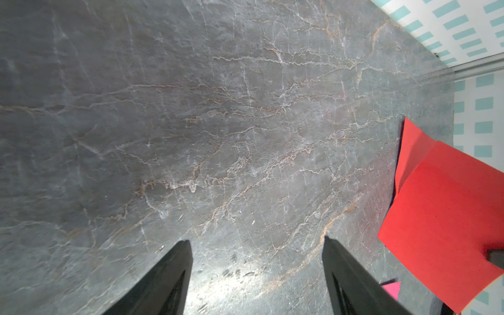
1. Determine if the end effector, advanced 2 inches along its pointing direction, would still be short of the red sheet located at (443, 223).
yep
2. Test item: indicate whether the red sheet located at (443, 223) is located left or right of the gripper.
right
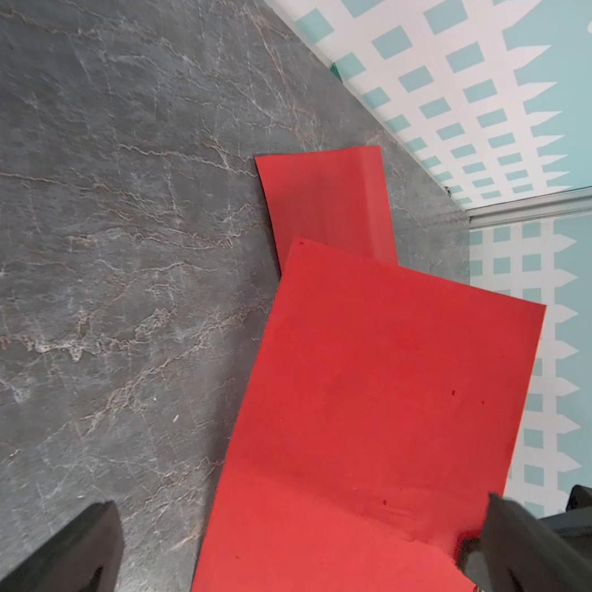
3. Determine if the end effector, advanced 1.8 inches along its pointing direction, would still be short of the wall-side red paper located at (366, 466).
yep
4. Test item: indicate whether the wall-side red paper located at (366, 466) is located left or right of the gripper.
right
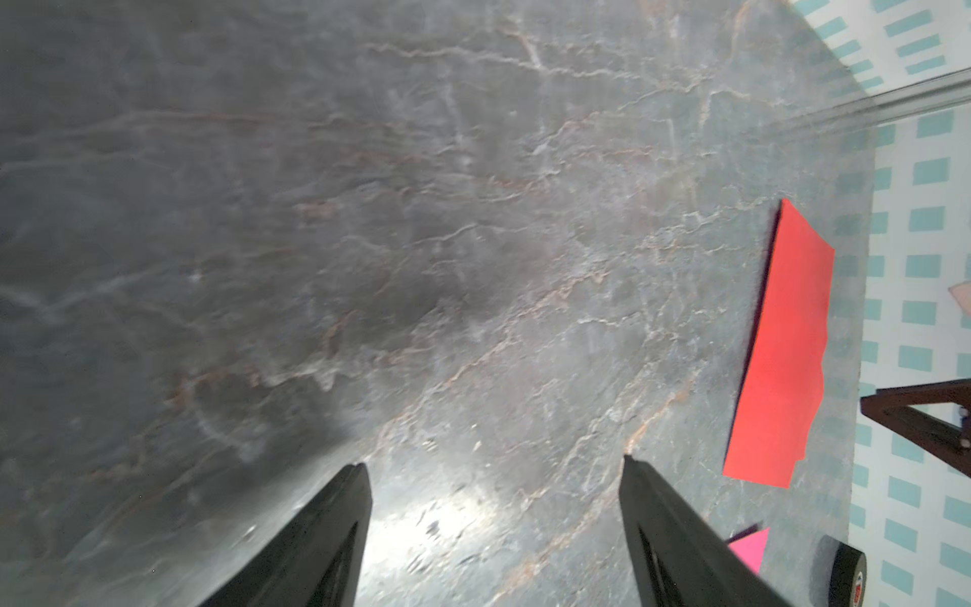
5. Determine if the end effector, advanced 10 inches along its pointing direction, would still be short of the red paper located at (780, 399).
nope
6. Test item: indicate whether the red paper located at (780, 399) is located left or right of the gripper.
right
